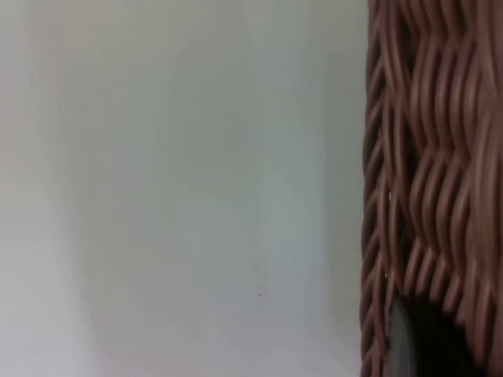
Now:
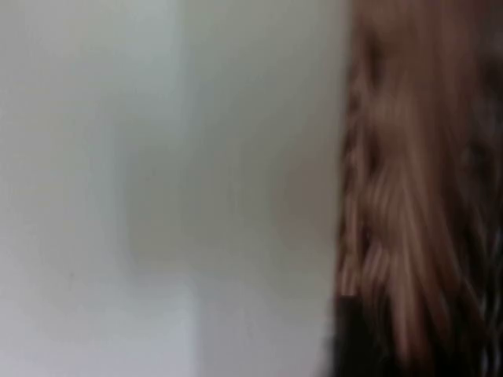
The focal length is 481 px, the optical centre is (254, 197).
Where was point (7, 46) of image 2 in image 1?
out of view
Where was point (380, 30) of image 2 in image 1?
out of view
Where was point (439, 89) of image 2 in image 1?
out of view
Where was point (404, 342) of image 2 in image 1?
on the gripper
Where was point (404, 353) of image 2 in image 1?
on the gripper
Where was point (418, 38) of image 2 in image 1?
out of view
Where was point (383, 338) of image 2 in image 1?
on the gripper
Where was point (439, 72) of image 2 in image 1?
out of view
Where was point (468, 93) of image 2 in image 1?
out of view
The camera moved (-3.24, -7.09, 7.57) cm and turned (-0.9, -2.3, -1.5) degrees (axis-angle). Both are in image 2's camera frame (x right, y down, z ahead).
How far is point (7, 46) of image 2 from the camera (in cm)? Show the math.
Same point in image 1: out of view, so can't triangulate
Depth ≈ 10.0 cm
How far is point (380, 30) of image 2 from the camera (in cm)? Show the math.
Same point in image 1: out of view, so can't triangulate
Depth ≈ 11.4 cm
